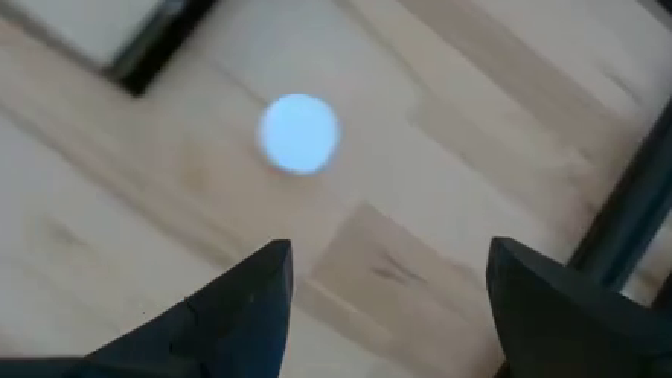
1. hey which is further back, the small white cap near (297, 133) or the spot at pixel (58, 226)
spot at pixel (58, 226)
2. hey which is further back, the spot at pixel (552, 375) or the spot at pixel (63, 343)
spot at pixel (63, 343)
3. hey which is further back, the spot at pixel (288, 43) or the spot at pixel (189, 343)
spot at pixel (288, 43)
4. hey which is further back, the spot at pixel (20, 227) or the spot at pixel (648, 150)
spot at pixel (648, 150)
5. what's the real distance the small white cap near (297, 133) to the spot at pixel (189, 343)
Answer in m. Just the number.
0.115
6. Distance, the spot at pixel (288, 43) to the spot at pixel (648, 150), in m? Just the number.
0.195
7. Checking: how far is the spot at pixel (20, 227) from the spot at pixel (552, 375), in m? Just the number.
0.217
